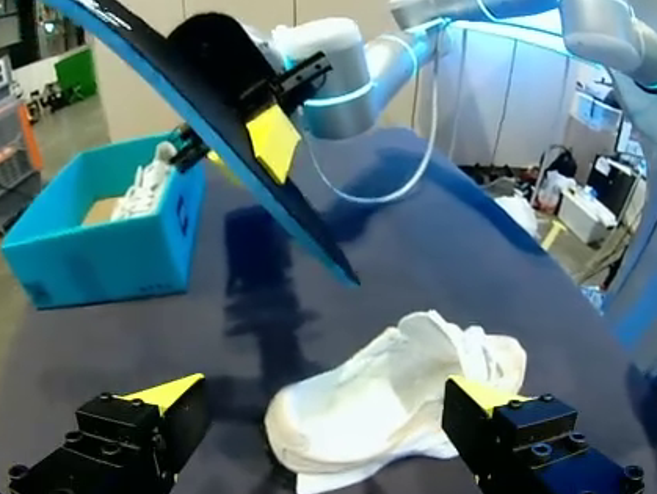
Query: camera to the point at 486,353 distance pls
Use centimeters.
Result: 28.7 centimetres.
Query: The point at 439,490 is how far from the camera? Use centimeters.
Result: 24.6 centimetres.
Query: Seen from the camera, which is farther off, the point at 522,126 or the point at 306,397?
Result: The point at 522,126.
Query: From the point at 472,52, how far is the point at 486,353? Use centimeters.
Result: 237.4 centimetres.
Query: What's the camera's distance to the point at 383,446? Use centimeters.
Result: 21.8 centimetres.
Query: Camera-to-point at 526,118 range? Use centimeters.
Result: 227.7 centimetres.
Query: How far away from the viewer does the point at 472,52 sit? Use centimeters.
Result: 191.1 centimetres.
